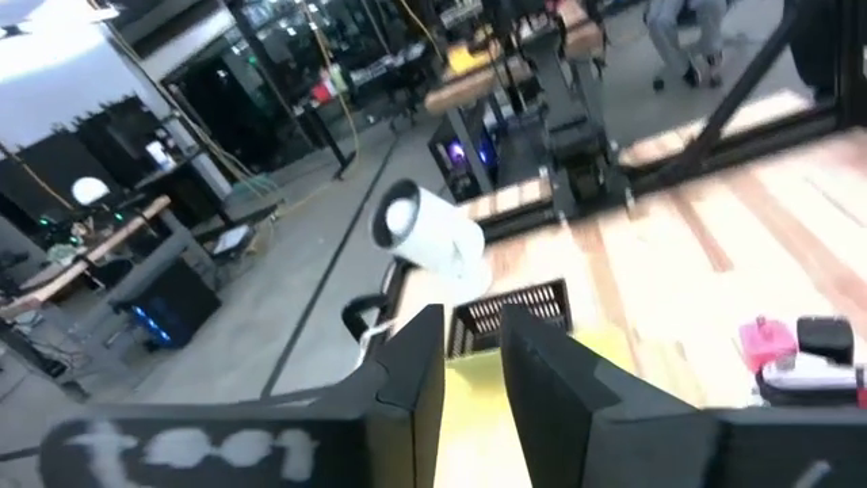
The small black block at (827, 338) — how much sideways and how much up or down to line up? Reply in plain English.
Slide 287 mm to the right and 122 mm down.
How far away from the viewer does the small black block at (827, 338) sit? Reply in plain English.
Its depth is about 330 mm.
